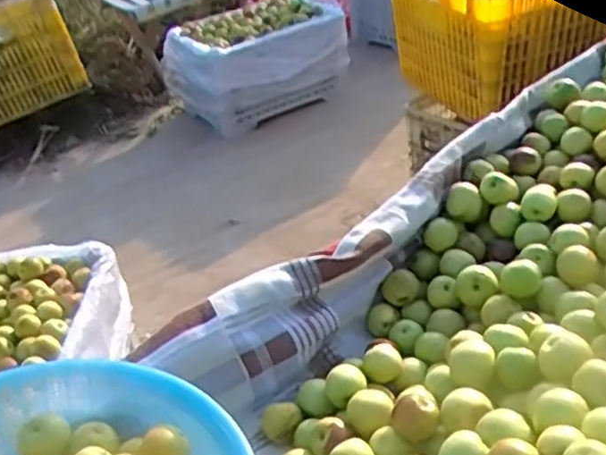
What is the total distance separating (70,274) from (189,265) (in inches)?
16.37

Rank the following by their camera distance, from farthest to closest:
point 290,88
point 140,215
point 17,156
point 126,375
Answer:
point 290,88 → point 17,156 → point 140,215 → point 126,375

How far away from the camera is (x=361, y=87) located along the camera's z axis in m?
1.933

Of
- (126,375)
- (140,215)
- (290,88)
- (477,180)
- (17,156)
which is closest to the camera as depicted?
(126,375)

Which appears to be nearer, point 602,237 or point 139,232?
point 602,237

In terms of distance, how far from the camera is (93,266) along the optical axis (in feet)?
3.248

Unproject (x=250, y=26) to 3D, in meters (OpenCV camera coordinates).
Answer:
(-0.129, -0.494, 1.752)

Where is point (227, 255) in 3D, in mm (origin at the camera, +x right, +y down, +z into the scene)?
(-151, 56, 1432)

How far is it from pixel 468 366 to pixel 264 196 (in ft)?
3.291

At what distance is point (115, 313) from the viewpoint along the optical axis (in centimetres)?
99.1

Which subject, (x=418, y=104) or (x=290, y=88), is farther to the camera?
(x=290, y=88)

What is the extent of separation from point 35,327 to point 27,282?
0.360 ft

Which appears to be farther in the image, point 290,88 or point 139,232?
point 290,88

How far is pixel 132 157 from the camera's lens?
60.53 inches

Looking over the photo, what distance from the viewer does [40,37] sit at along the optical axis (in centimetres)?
157.9

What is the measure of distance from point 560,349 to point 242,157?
1.188 metres

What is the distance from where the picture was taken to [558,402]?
18.22 inches

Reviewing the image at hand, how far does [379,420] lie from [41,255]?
2.055ft

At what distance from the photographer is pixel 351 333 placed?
662mm

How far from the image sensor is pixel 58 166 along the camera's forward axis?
1.592 m

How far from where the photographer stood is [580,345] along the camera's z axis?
509mm

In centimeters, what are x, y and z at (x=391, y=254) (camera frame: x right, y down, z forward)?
(8.4, 2.5, 68.1)

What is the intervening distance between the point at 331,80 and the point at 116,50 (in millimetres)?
590
